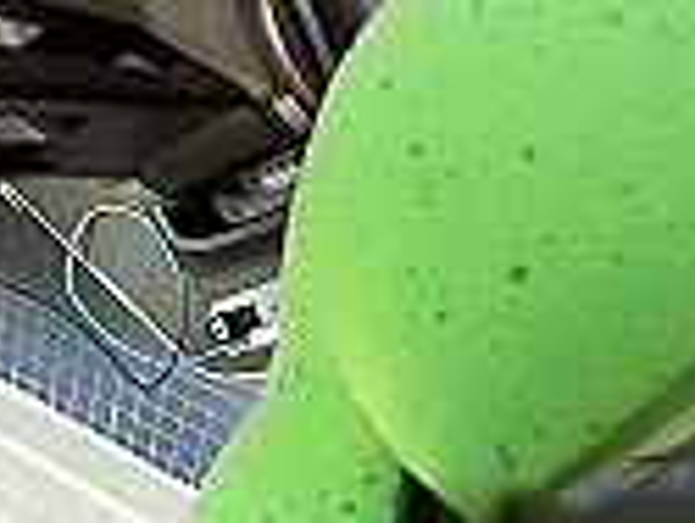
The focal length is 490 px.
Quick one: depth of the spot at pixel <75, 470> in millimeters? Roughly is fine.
1063 millimeters
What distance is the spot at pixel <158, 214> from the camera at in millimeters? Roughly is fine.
459 millimeters
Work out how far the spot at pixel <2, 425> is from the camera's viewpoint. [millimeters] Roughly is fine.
1067 millimeters
